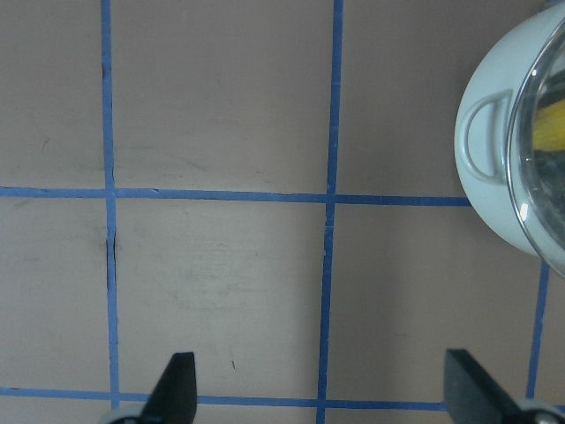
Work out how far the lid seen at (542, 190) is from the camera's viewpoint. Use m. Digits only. 0.304
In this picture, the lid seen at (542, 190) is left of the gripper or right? right
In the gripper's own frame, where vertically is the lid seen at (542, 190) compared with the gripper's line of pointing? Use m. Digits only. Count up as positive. 0.059
